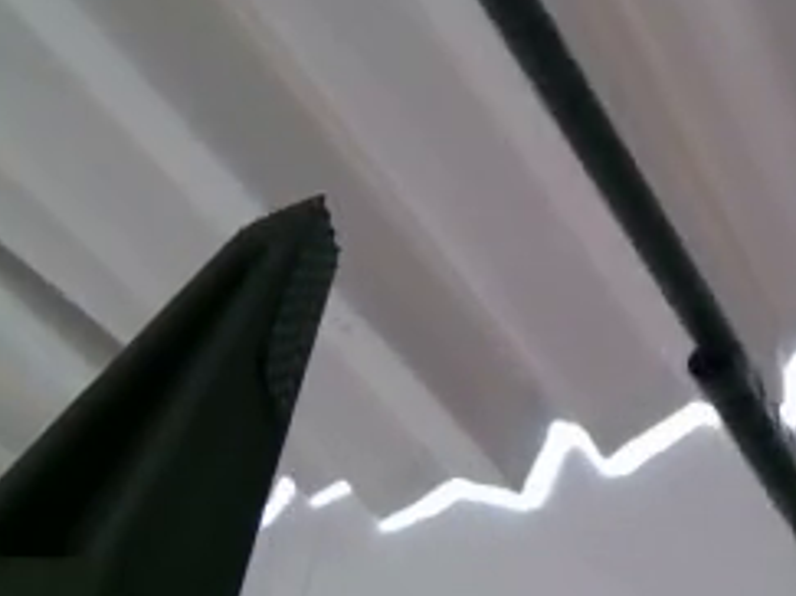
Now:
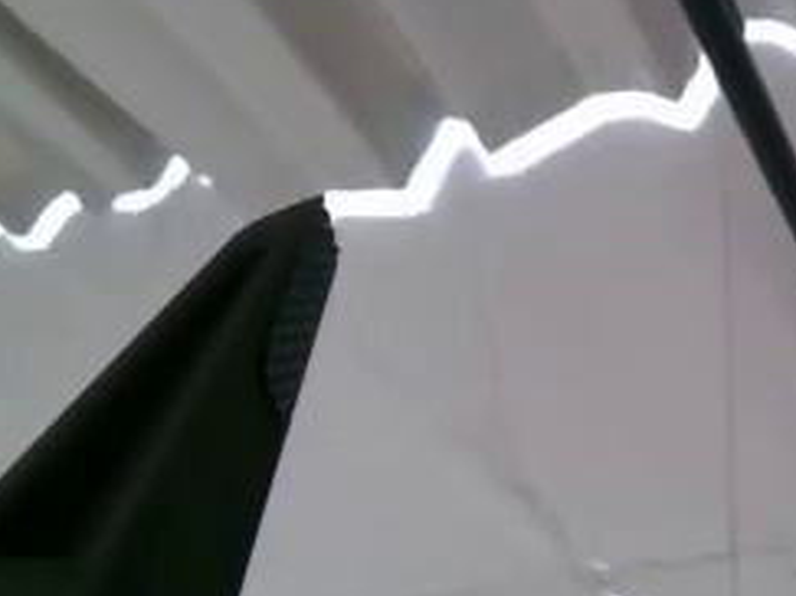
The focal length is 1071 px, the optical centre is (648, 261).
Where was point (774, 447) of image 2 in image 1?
out of view
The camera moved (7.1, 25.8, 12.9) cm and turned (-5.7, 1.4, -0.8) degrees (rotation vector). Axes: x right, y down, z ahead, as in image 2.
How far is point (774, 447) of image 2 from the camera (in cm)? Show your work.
Match in image 1: out of view, so can't triangulate
Estimated depth ≈ 95.4 cm
